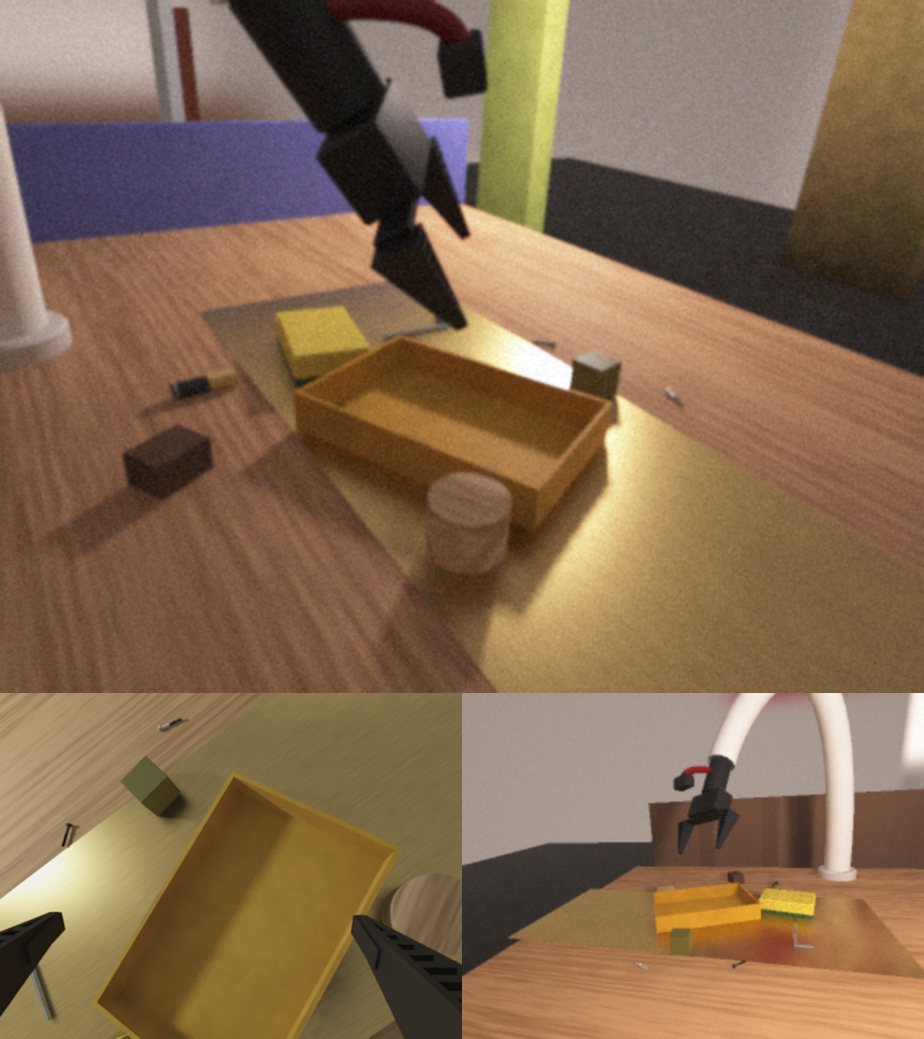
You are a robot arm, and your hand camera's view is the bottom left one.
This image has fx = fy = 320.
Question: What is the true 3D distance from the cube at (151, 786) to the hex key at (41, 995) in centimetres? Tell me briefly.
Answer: Around 19.3 cm.

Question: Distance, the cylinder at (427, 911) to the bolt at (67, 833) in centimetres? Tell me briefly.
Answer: About 29.0 cm apart.

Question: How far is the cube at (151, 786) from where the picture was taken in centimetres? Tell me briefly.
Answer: It's roughly 25.0 cm from the lens.

